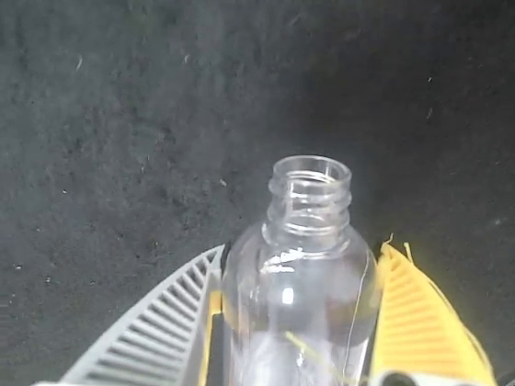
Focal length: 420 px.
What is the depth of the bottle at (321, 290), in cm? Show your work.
Real size ≈ 4.4 cm
Edges: (223, 290), (379, 290)
Apparent size = 379 - 223 = 156 px
Depth = focal length * real size / apparent size = 420 * 4.4 / 156 = 11.8 cm
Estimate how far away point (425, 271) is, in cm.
19.3
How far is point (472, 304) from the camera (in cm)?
20.2
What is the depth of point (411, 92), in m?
0.157
